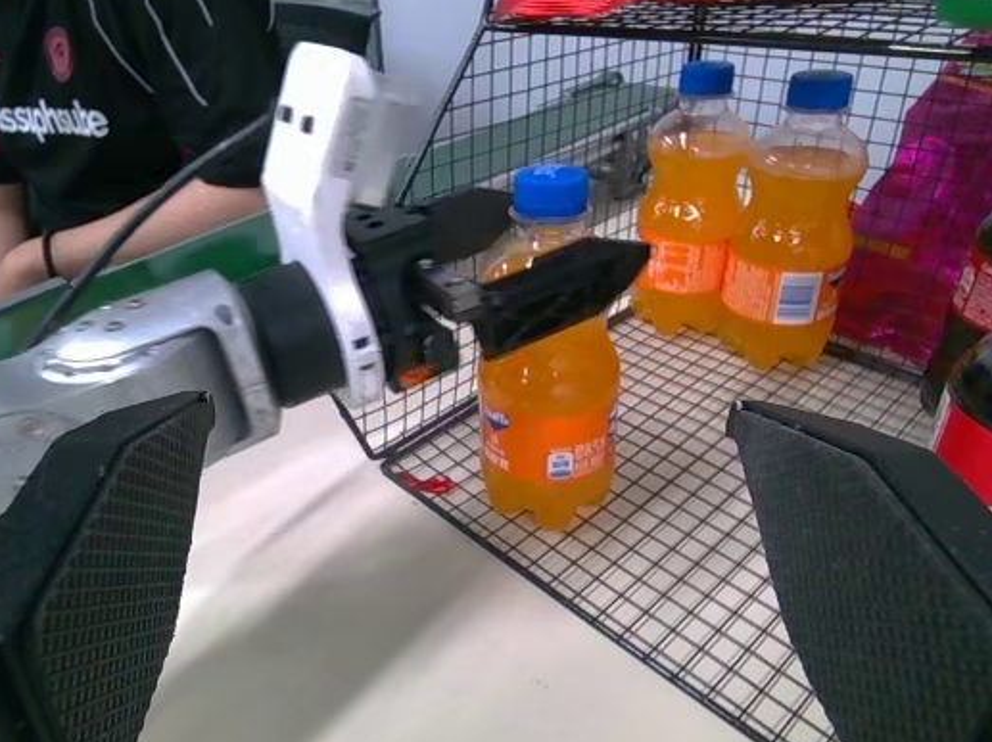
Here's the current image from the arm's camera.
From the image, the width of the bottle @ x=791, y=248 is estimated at 5 cm.
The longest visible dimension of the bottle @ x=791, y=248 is 16 cm.
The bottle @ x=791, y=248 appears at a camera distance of 40 cm.
